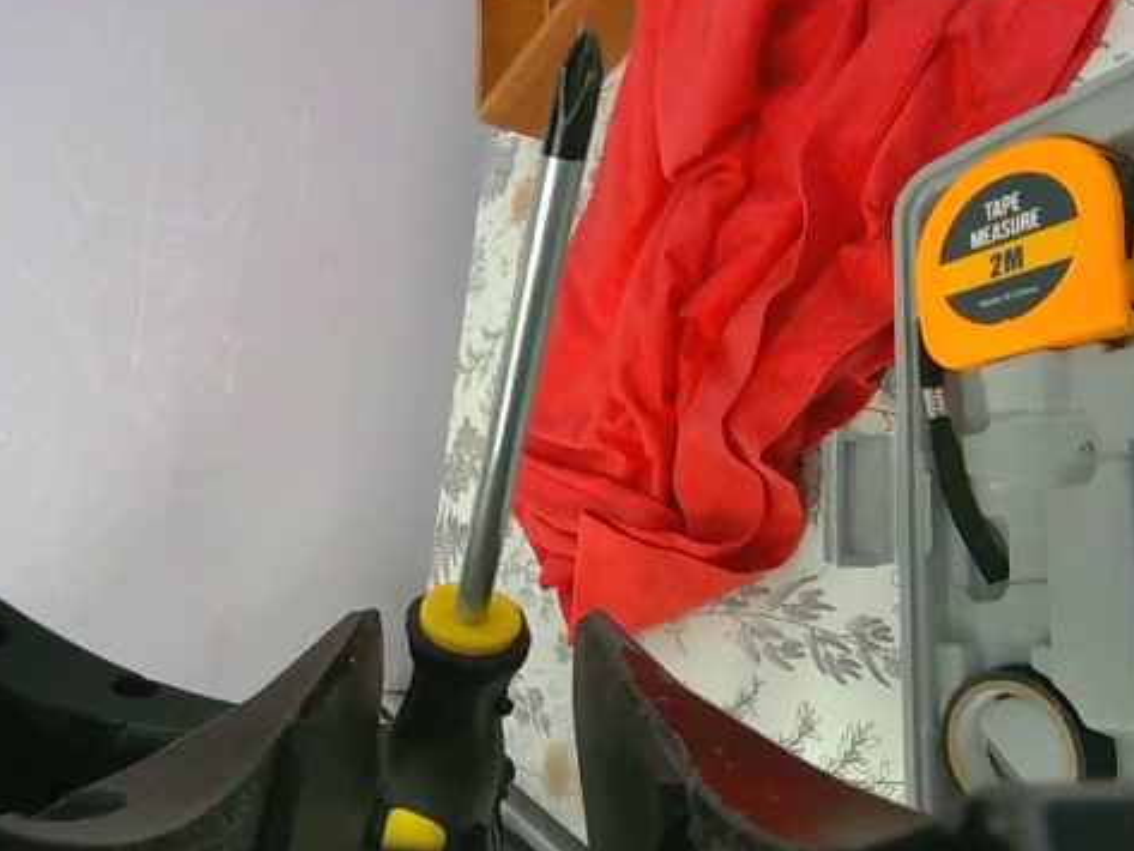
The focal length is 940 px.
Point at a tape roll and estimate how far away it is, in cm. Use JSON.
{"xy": [1012, 729], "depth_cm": 25.2}
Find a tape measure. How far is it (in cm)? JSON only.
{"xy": [1039, 250], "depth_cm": 24.3}
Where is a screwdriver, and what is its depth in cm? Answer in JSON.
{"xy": [468, 638], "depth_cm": 12.8}
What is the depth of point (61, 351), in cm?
61.1
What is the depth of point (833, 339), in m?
0.301
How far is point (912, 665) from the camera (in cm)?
27.1
